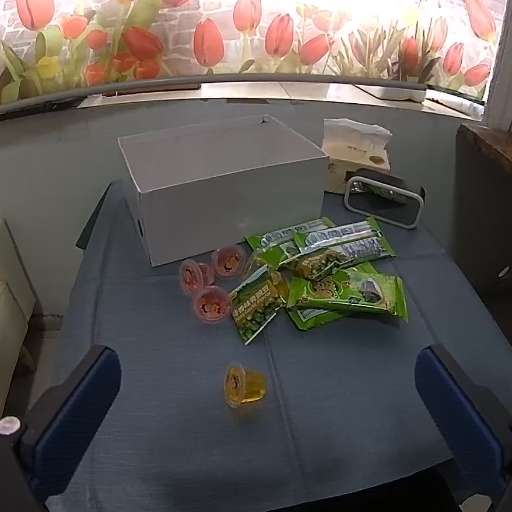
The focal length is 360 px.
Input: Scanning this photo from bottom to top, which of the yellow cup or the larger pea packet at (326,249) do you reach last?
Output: the larger pea packet
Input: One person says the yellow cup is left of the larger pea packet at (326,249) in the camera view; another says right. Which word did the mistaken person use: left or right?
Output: right
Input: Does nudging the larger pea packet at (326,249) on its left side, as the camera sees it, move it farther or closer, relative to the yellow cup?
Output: farther
